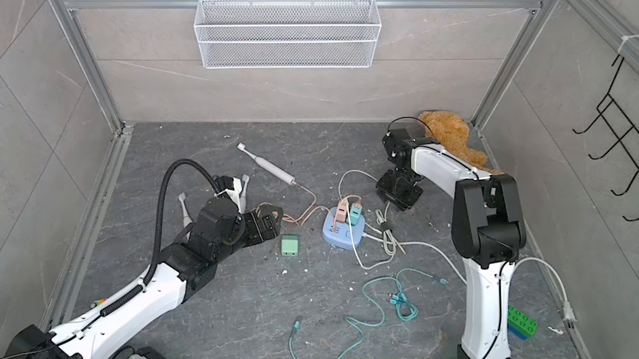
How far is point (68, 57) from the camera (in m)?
1.012
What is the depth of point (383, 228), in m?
0.976
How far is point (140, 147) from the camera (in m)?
1.175
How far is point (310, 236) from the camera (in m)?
0.978
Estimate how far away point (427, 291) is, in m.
0.887
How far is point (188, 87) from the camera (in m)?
1.164
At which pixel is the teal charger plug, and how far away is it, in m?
(356, 210), 0.936 m
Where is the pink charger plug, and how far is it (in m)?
(341, 210), 0.936 m
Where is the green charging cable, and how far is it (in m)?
(427, 273), 0.913 m
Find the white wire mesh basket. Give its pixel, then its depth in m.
(310, 38), 0.900 m
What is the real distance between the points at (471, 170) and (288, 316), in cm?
50.0
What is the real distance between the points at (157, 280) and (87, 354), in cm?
13.4
